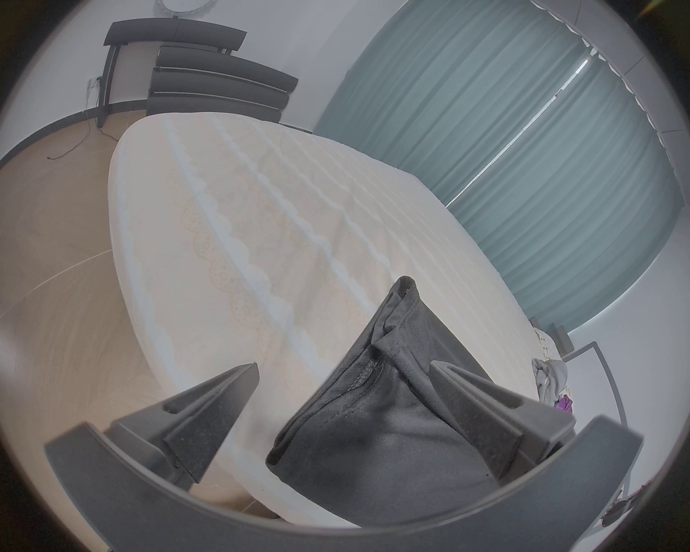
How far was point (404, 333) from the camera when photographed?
0.172 metres

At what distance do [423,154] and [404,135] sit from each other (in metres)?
0.251

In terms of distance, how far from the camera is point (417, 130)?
50.15 inches

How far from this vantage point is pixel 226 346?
0.093m

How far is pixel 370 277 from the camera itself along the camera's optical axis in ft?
0.663

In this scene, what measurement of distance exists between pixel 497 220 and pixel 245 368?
68.55 inches

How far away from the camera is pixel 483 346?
278 mm

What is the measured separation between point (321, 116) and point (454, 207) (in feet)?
5.491

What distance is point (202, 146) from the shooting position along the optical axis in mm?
167

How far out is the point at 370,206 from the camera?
0.321 metres

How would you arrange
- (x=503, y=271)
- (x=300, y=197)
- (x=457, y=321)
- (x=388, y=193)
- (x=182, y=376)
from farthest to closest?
1. (x=503, y=271)
2. (x=388, y=193)
3. (x=457, y=321)
4. (x=300, y=197)
5. (x=182, y=376)

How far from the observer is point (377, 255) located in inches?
9.27

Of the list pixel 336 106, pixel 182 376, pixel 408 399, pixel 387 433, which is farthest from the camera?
pixel 336 106

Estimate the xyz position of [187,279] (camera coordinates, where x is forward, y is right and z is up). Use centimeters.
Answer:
(9.8, -9.9, -0.2)

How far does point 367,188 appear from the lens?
37.8 centimetres

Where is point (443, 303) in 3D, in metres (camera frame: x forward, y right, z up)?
(0.273, 0.158, -0.044)

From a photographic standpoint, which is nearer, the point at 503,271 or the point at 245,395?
the point at 245,395

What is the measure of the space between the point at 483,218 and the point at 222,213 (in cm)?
169.3

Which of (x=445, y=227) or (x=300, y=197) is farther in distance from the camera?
(x=445, y=227)

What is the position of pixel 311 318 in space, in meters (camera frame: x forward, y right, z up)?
(0.135, -0.024, -0.032)

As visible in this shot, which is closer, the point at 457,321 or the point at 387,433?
the point at 387,433

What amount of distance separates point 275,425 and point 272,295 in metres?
0.083

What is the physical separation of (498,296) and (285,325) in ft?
2.589
